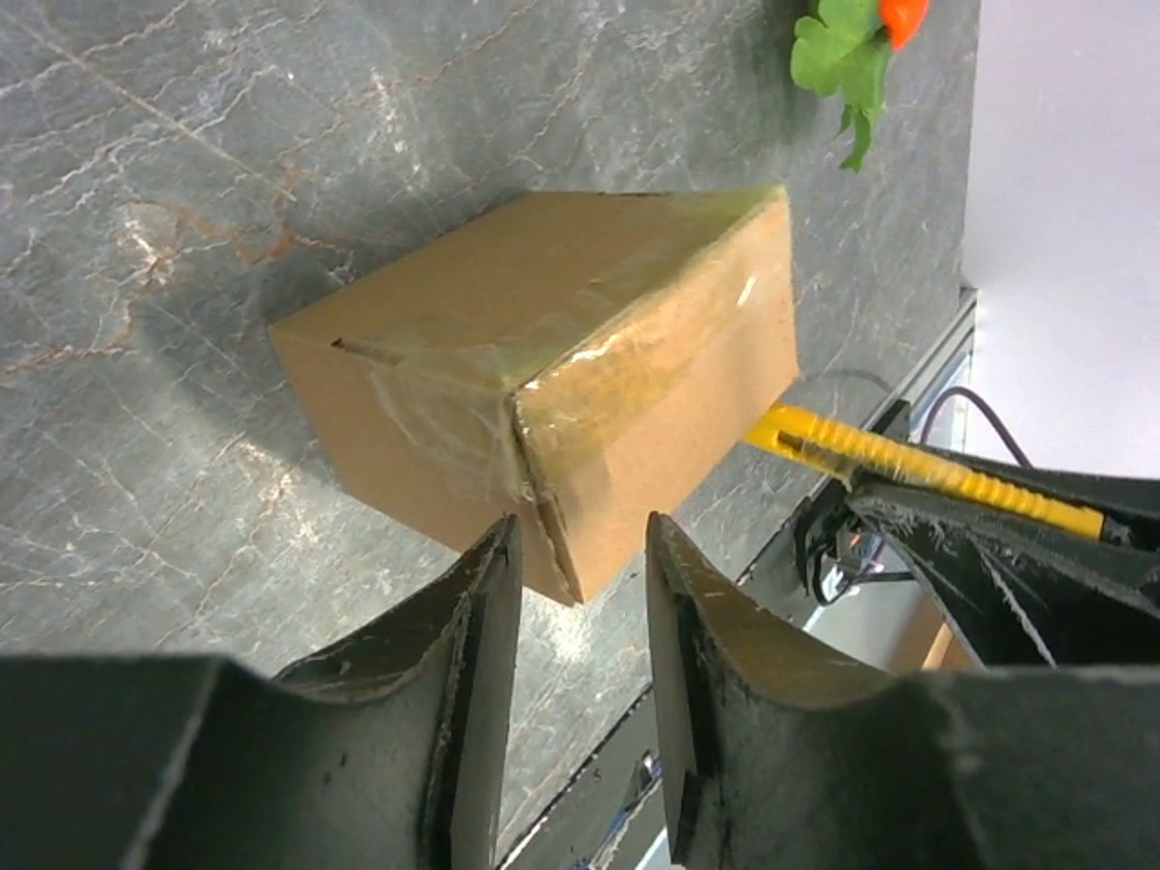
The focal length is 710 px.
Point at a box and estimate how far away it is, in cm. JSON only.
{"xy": [557, 363], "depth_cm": 14.2}
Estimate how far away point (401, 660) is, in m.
0.07
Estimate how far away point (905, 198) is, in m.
0.54
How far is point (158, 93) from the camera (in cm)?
16.7
